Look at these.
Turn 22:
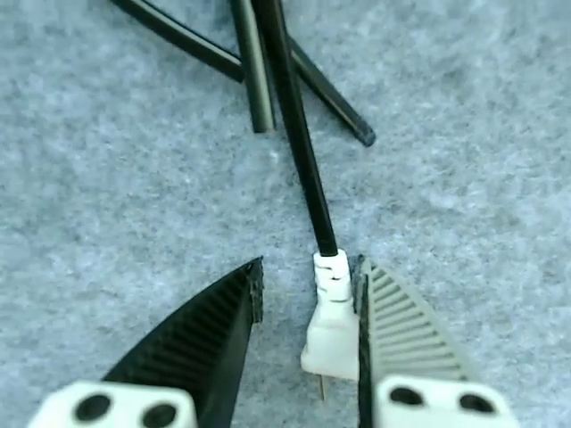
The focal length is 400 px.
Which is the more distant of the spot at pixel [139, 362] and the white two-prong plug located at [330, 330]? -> white two-prong plug located at [330, 330]
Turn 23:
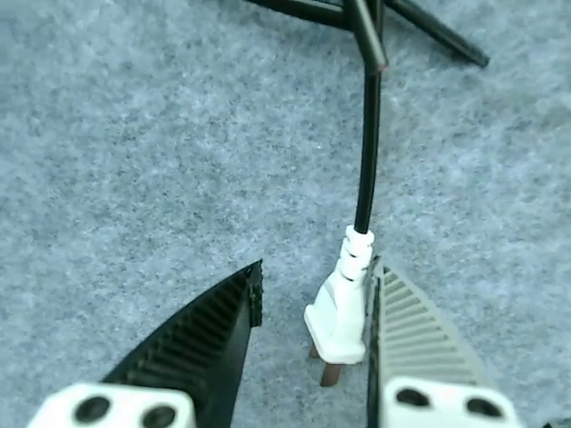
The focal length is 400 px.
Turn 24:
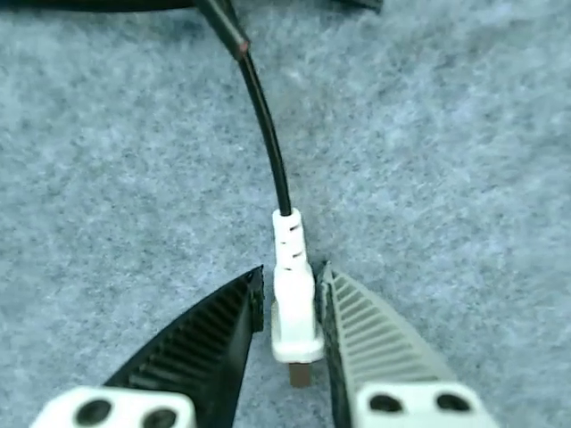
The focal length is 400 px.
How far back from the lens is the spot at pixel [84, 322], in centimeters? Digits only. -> 13.3
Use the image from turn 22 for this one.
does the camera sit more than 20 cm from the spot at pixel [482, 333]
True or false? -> false
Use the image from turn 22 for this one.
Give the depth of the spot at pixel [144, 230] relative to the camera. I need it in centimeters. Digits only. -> 11.3
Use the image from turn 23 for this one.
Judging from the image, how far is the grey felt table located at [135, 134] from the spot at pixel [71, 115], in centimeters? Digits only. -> 1.9
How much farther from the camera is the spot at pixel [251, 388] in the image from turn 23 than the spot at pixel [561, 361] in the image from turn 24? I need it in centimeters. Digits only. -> 2.4
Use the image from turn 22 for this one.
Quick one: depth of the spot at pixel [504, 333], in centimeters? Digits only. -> 13.3
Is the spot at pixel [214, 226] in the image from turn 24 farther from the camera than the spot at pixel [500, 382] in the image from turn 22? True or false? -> false
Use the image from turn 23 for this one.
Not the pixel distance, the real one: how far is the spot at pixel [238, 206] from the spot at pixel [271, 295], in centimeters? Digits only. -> 3.4
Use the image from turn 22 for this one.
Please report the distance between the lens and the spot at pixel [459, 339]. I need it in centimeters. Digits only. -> 13.3
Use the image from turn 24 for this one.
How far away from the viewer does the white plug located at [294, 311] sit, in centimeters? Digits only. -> 10.9
